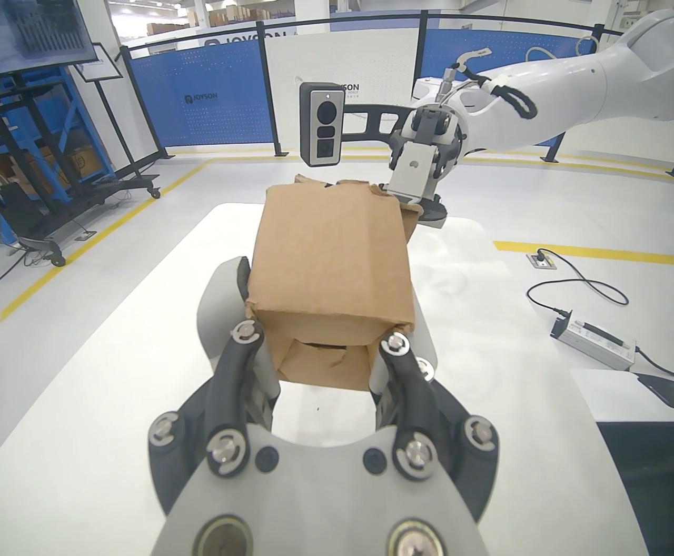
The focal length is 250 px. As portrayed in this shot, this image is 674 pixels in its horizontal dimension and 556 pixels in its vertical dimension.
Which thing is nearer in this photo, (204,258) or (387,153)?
(204,258)

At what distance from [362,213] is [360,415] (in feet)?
0.69

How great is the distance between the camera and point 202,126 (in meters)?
2.78

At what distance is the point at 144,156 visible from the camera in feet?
9.18

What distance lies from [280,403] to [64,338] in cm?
138.5

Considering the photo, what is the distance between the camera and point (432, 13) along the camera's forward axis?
1.89 meters

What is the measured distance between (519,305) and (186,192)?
2517 millimetres

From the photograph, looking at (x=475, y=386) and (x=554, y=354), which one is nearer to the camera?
(x=475, y=386)

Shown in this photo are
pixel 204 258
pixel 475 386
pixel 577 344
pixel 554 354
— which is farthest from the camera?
pixel 577 344

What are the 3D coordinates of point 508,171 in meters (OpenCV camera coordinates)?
(1.753, -1.049, 2.276)

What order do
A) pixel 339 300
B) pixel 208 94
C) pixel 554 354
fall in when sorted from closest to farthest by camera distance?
1. pixel 339 300
2. pixel 554 354
3. pixel 208 94

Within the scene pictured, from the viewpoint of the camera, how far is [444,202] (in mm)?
1903

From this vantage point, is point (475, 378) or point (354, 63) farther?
point (354, 63)

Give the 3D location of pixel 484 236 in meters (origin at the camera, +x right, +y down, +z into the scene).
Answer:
(0.323, -0.092, 0.490)

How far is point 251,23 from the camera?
216.0 cm

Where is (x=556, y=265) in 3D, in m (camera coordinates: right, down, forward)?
(1.279, -0.095, 1.308)

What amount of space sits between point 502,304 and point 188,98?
345.1 centimetres

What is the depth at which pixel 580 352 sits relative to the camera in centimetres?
91.8

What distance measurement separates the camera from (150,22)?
278.3 centimetres

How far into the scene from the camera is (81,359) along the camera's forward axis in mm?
292

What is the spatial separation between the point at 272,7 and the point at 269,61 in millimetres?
1523

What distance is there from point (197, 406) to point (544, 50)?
10.415 feet

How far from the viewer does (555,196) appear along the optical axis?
6.147 ft
